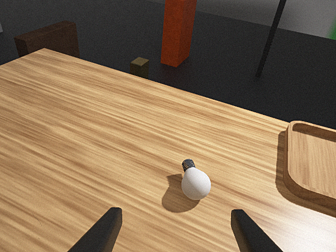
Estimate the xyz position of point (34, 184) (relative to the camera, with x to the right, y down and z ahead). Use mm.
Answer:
(-140, 61, 271)

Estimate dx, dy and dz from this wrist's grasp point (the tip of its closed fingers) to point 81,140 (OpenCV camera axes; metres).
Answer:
(-0.115, -0.041, 0.163)

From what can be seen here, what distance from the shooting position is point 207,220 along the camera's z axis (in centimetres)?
25.6

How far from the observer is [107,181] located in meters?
0.28

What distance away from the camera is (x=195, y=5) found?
103.02 inches

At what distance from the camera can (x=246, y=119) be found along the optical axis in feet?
1.31

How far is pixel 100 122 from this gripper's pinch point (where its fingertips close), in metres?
0.23

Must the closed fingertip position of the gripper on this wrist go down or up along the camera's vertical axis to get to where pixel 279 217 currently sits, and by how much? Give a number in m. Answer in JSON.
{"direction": "down", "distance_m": 0.034}

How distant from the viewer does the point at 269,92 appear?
8.034ft

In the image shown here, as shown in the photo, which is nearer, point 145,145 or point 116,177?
point 116,177

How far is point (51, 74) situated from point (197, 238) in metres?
0.37

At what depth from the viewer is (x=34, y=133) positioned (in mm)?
333

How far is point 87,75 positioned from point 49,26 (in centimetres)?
112.6

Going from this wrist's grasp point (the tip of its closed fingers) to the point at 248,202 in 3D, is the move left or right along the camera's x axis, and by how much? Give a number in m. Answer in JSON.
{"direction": "right", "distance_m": 0.080}

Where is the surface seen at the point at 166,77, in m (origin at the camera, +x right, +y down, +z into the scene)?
(-0.013, -0.469, 2.508)

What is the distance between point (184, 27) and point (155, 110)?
7.680 feet

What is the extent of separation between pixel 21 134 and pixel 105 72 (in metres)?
0.20

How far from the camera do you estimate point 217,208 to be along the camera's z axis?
26.8 centimetres

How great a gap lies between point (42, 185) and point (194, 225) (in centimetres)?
16.1

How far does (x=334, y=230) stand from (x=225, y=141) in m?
0.15

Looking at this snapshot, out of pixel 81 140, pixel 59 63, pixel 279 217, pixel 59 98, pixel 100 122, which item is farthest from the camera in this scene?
pixel 59 63

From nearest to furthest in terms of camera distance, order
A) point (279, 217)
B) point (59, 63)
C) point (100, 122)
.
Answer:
point (279, 217) < point (100, 122) < point (59, 63)

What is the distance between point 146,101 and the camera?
414 mm

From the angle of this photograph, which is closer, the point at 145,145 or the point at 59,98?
the point at 145,145

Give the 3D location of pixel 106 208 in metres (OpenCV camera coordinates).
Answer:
(-0.061, 0.081, 0.256)

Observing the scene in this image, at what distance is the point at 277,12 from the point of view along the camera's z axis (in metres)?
2.31
